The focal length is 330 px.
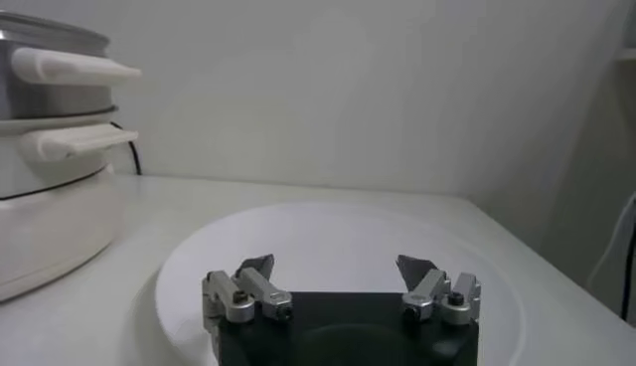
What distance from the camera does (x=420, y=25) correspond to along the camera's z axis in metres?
0.535

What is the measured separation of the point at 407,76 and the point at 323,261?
0.369 metres

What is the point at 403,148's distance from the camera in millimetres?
602

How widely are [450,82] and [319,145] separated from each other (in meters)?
0.255

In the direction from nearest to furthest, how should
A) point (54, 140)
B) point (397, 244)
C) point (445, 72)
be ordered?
1. point (54, 140)
2. point (397, 244)
3. point (445, 72)

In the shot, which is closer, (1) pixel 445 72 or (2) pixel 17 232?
(2) pixel 17 232

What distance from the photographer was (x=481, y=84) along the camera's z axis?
1.849 ft

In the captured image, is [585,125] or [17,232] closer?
[17,232]

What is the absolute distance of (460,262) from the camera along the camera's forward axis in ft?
1.151

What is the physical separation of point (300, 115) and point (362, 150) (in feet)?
0.425

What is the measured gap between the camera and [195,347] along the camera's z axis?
0.215 m

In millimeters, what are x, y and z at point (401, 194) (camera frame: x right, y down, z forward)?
(153, 19, 622)

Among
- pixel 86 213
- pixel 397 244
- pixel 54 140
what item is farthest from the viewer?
pixel 397 244

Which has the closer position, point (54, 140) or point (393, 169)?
point (54, 140)

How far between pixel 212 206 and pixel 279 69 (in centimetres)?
25.7

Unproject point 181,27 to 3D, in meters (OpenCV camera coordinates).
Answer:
(-0.234, -0.262, 0.539)

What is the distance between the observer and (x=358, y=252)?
37.8 centimetres

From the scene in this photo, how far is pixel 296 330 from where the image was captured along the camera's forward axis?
13.5 centimetres

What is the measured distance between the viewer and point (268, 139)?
1.964ft

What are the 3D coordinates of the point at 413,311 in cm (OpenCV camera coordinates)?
(4.1, 5.6, 14.3)

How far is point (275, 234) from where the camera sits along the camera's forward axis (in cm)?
39.1

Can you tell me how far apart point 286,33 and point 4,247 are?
45.6cm

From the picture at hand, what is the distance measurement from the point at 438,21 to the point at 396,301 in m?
0.522
